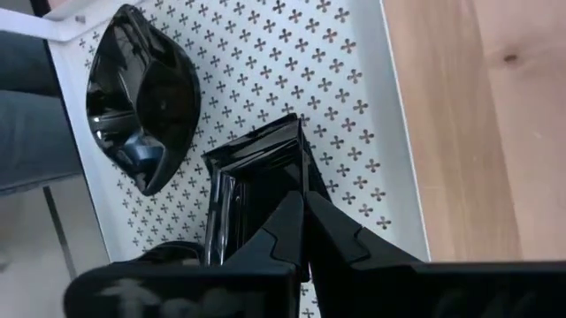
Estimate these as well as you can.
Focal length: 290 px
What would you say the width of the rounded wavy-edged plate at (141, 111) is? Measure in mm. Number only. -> 80
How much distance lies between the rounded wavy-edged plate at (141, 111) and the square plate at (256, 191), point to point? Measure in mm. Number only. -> 83
